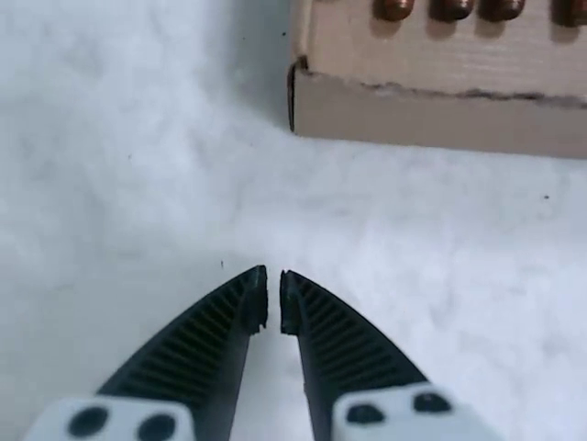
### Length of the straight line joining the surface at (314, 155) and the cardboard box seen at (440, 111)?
4.7 cm

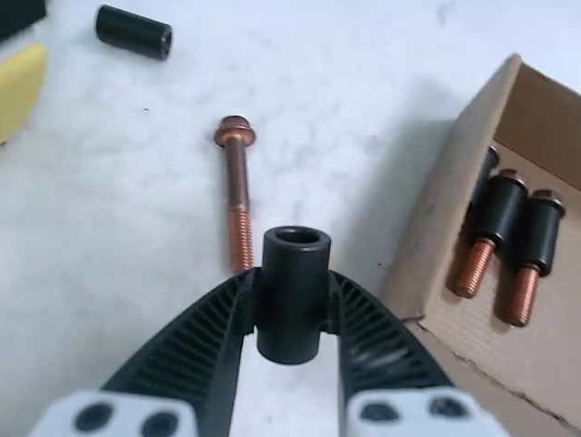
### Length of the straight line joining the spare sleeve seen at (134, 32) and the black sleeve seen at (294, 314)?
16.3 cm

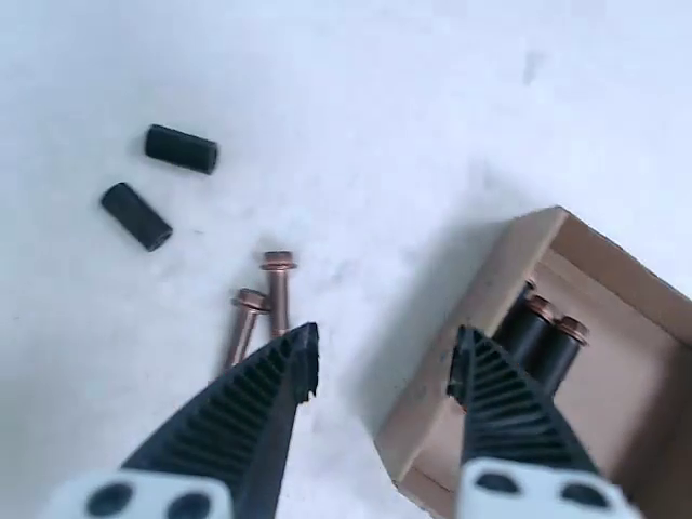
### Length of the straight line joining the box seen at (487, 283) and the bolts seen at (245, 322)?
12.5 cm

